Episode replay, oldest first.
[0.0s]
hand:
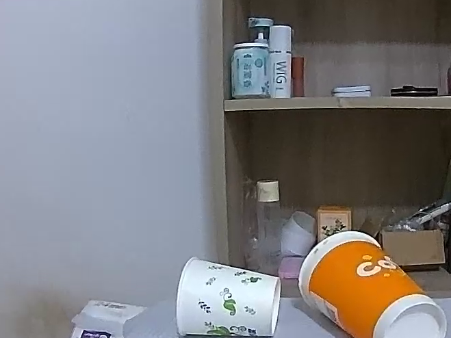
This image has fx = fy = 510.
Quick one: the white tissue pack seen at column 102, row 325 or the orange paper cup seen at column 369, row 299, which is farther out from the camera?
The white tissue pack.
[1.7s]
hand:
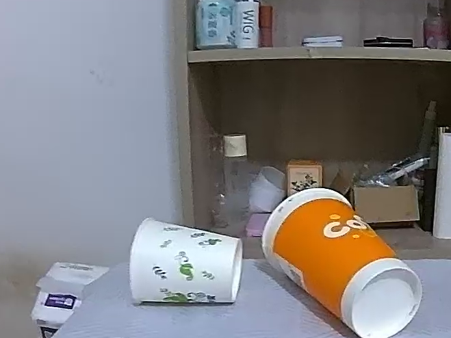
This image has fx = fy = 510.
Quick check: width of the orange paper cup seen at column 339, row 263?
7.2 cm.
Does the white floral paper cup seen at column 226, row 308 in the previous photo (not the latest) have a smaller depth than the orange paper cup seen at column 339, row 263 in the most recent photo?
No.
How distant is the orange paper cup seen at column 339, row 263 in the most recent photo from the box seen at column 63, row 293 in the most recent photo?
76.0 cm.
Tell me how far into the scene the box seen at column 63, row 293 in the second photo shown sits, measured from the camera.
94.2 cm.
